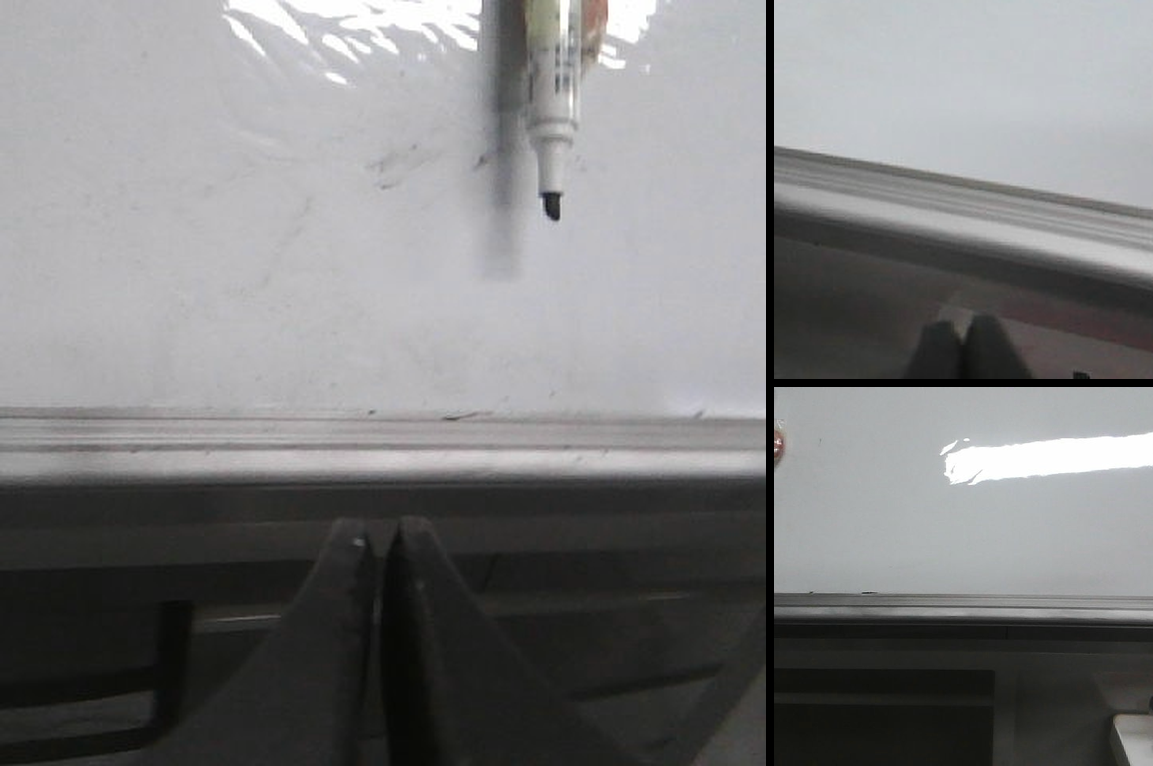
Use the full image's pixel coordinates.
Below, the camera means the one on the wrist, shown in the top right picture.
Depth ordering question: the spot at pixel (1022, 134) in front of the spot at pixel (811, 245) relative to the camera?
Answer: yes
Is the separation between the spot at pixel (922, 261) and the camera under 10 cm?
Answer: no
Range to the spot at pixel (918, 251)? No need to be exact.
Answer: 22 cm
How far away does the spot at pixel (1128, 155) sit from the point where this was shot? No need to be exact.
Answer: 21 cm
